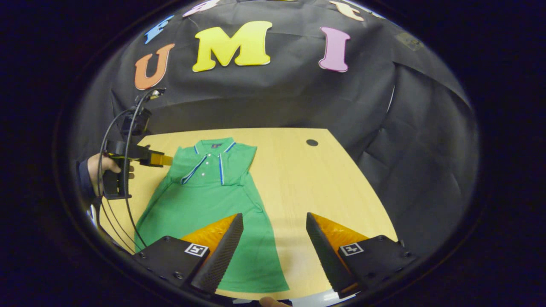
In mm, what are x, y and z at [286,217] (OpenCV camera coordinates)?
(30, 162, 297)

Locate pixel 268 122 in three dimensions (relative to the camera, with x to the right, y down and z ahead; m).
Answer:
(-0.028, -0.195, 0.660)

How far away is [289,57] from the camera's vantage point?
42.8 centimetres

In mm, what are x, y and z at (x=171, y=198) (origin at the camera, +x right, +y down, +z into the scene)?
(-294, 136, 294)

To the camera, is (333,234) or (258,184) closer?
(333,234)

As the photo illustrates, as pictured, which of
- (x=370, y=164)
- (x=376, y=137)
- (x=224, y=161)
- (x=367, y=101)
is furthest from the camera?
(x=370, y=164)

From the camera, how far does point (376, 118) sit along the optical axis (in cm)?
60.4

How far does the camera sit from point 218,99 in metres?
0.542

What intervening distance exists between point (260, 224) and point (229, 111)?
0.554 metres

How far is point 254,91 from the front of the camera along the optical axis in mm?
534

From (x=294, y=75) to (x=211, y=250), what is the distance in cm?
64.9

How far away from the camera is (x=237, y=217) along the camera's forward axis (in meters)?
0.133

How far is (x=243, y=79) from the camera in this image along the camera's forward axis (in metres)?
0.489

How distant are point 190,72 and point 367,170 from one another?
1221mm

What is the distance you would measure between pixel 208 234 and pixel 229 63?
641mm

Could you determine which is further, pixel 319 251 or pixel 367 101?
pixel 367 101

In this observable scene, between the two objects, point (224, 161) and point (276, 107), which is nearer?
point (224, 161)

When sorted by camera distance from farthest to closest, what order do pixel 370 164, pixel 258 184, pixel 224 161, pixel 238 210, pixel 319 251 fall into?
pixel 370 164 > pixel 224 161 > pixel 258 184 > pixel 238 210 > pixel 319 251

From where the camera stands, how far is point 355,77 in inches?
18.46

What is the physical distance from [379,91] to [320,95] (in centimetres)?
37.2

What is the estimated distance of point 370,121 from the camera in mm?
624

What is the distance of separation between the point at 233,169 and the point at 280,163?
15.8 centimetres

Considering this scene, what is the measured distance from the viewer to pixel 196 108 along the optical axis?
55.4 centimetres
